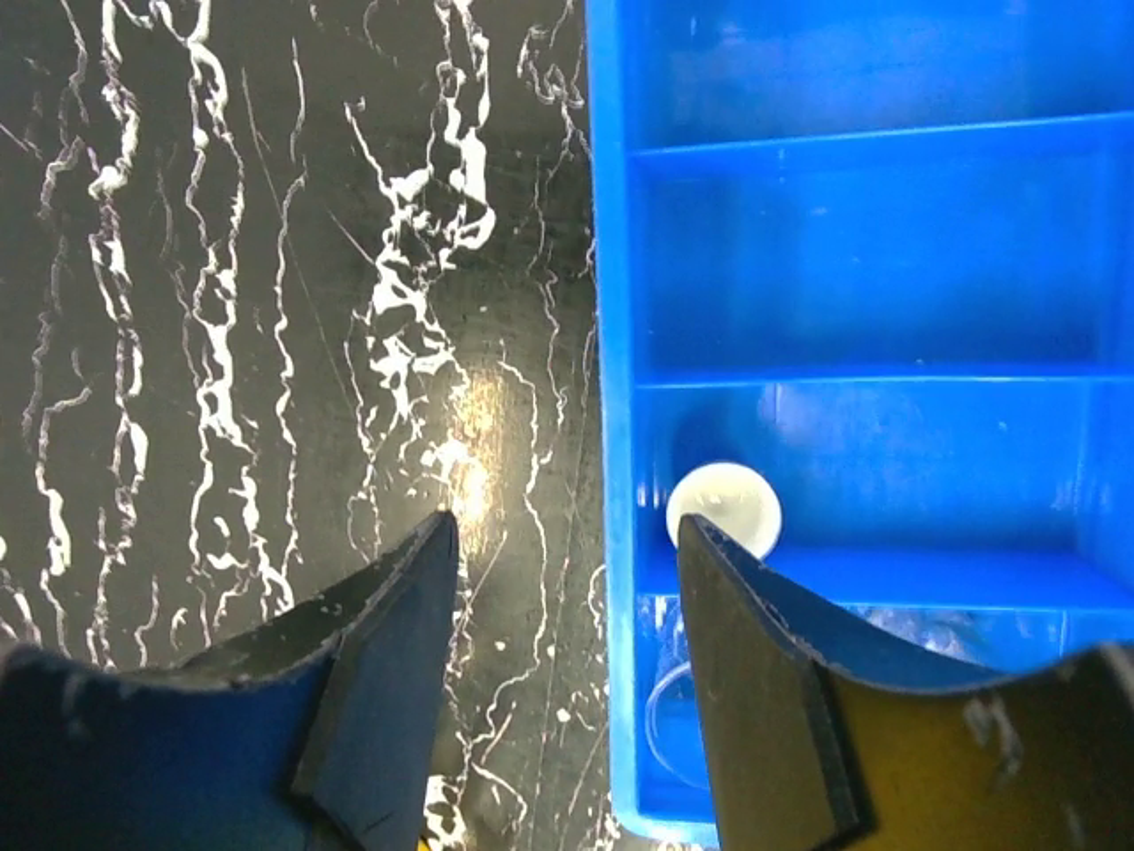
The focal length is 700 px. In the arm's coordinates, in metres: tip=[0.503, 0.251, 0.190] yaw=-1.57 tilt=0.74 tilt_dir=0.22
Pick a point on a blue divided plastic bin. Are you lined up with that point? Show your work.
Blue divided plastic bin: pixel (863, 202)
Where the gripper would land if it went straight down: (623, 449)
Offset right in the image ~ 0.089 m
Offset up in the image ~ 0.092 m
Image right, in the arm's axes = (cos(yaw), sin(yaw)) = (cos(-1.57), sin(-1.57)) = (0.001, -1.000)
Image up, in the arm's axes = (-sin(yaw), cos(yaw)) = (1.000, 0.001)
Move = offset right * image right + offset up * image up = 0.089 * (0.001, -1.000) + 0.092 * (1.000, 0.001) = (0.092, -0.089) m
Target = tip + move = (0.503, 0.251) + (0.092, -0.089) = (0.595, 0.162) m
Length of the move = sqrt(0.092**2 + (-0.089)**2) = 0.128 m
Lined up (within 0.02 m)? 0.128 >= 0.02, so no
